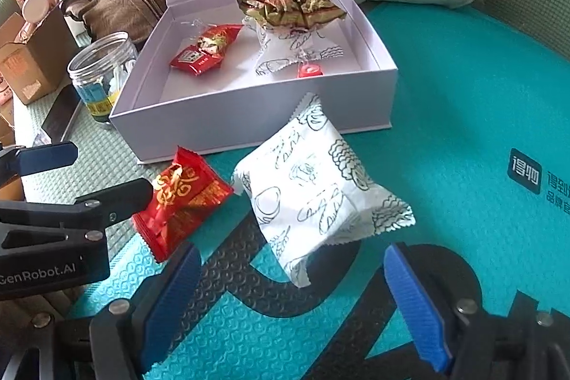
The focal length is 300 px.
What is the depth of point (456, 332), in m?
0.064
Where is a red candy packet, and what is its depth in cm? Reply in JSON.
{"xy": [189, 190], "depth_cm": 19.3}
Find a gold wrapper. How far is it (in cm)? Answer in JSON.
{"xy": [283, 1], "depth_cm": 23.4}
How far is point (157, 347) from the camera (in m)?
0.067
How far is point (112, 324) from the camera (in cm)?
6.2
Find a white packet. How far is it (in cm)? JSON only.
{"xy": [312, 193], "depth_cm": 16.4}
